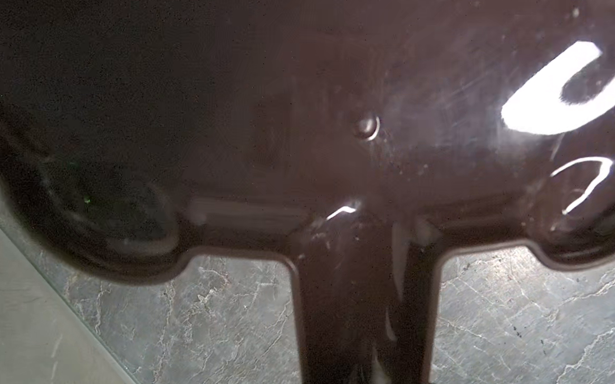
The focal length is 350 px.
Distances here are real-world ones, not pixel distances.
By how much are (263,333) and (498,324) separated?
0.19 m

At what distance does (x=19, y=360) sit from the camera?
40.8 cm

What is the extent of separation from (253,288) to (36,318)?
29.0 cm

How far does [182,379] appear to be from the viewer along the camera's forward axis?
1.157 feet

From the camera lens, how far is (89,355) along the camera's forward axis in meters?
0.45

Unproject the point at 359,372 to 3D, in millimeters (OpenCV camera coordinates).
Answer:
(9, 27, 55)

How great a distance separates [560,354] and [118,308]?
1.232 ft

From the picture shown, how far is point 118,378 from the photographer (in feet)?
1.49

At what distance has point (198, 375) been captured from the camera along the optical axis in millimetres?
344

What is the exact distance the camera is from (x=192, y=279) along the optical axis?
0.32m

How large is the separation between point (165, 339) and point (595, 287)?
355 mm

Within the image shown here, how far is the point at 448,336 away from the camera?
246 millimetres

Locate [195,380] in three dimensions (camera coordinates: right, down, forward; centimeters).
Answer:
(-10.1, 16.6, 34.7)

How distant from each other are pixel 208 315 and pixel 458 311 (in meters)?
0.21

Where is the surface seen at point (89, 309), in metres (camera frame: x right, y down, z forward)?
(-0.201, 0.106, 0.373)

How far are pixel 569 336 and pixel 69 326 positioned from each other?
0.51m

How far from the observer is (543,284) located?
21.4 centimetres

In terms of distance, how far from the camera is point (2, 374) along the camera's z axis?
1.289ft
